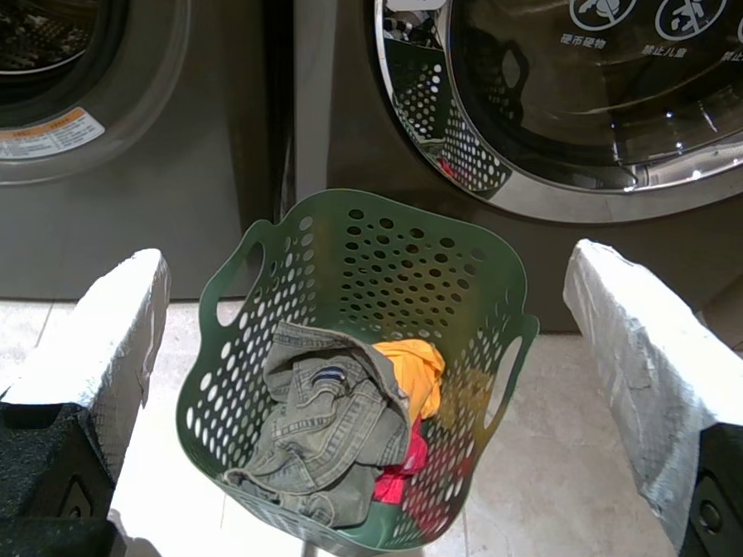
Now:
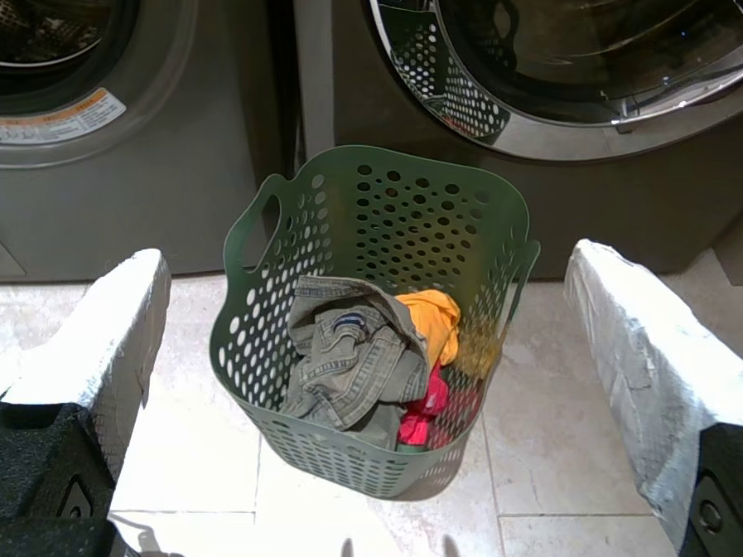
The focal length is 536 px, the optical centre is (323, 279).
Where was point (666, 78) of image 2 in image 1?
[679, 146]
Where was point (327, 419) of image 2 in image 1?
[299, 479]
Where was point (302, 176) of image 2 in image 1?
[290, 219]
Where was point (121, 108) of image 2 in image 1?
[99, 130]
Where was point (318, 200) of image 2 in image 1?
[305, 242]
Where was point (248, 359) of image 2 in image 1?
[219, 413]
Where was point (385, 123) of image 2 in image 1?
[382, 170]
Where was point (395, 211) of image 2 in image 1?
[385, 258]
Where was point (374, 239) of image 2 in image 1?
[361, 282]
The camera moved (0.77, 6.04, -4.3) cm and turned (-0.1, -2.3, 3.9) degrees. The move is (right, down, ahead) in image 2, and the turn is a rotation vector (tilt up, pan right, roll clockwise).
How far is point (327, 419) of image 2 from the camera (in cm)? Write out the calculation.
Match in image 1: (299, 479)
Lens distortion: small
Without the rotation = (299, 479) rotated by (0.1, 2.3, -3.9) degrees = (334, 478)
Parallax in y = 478 - 419 = 59 px
Pixels from centre = 478 - 279 = 199 px
Depth = (focal length * move down - pixels from centre * move ahead) / parallax = (536 * 6.04 - 199 * (-4.3)) / 59 = (3237.44 - (-855.7)) / 59 = 4093.14 / 59 = 69.4 cm
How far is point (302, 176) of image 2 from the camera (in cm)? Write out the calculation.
Match in image 1: (290, 219)
Lens distortion: small
Without the rotation = (290, 219) rotated by (0.1, 2.3, -3.9) degrees = (308, 220)
Parallax in y = 220 - 176 = 44 px
Pixels from centre = 220 - 279 = -59 px
Depth = (focal length * move down - pixels from centre * move ahead) / parallax = (536 * 6.04 - (-59) * (-4.3)) / 44 = (3237.44 - 253.7) / 44 = 2983.74 / 44 = 67.8 cm
